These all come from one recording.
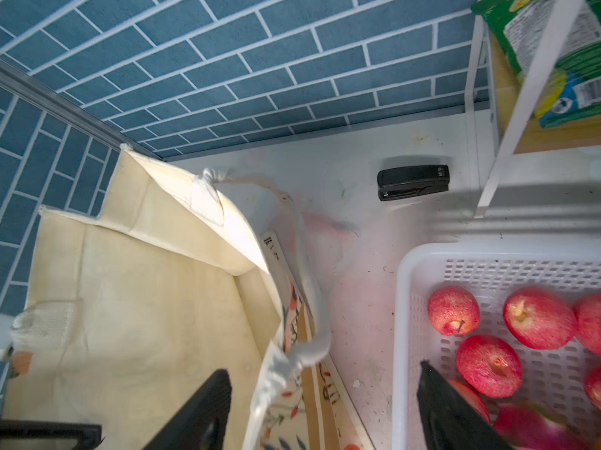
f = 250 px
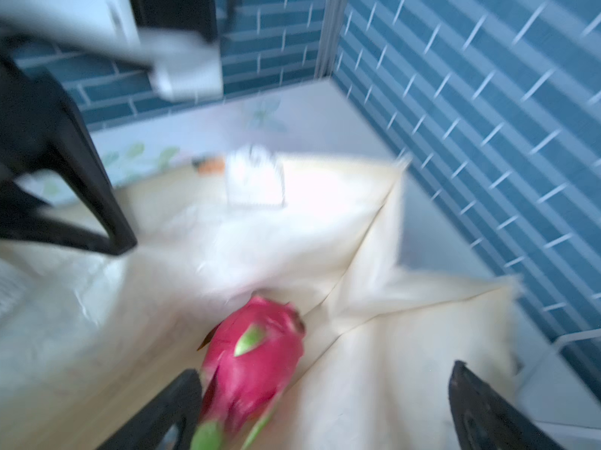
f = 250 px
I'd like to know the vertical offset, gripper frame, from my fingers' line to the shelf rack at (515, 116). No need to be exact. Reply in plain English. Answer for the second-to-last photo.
8 centimetres up.
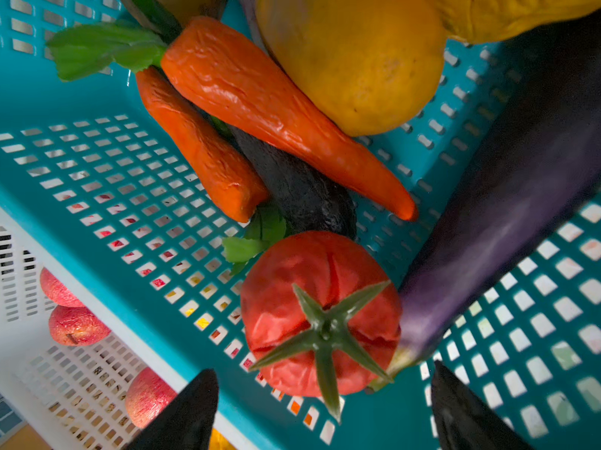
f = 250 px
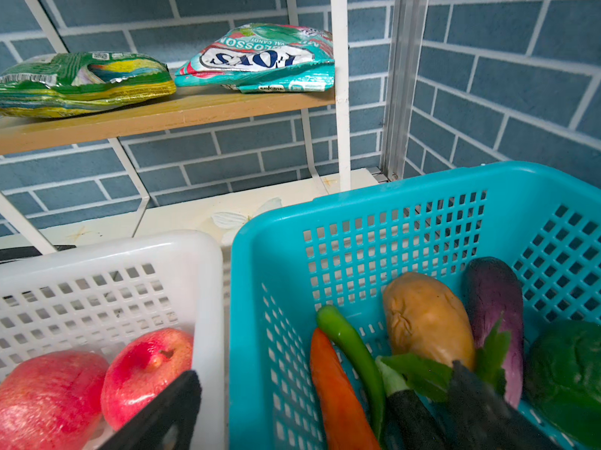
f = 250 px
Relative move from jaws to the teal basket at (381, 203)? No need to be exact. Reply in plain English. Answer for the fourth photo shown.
Estimate: 5 centimetres to the right, 2 centimetres up and 13 centimetres forward.
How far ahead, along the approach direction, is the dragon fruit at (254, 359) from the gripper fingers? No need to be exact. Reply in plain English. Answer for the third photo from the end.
Around 9 centimetres forward.
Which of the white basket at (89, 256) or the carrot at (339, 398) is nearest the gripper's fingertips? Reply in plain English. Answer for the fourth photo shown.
The carrot, it's closer.
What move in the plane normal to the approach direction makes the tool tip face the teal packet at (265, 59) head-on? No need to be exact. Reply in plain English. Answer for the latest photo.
Approximately 4 centimetres to the left and 12 centimetres up.
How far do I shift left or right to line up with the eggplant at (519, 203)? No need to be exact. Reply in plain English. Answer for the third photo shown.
Roughly 8 centimetres to the right.
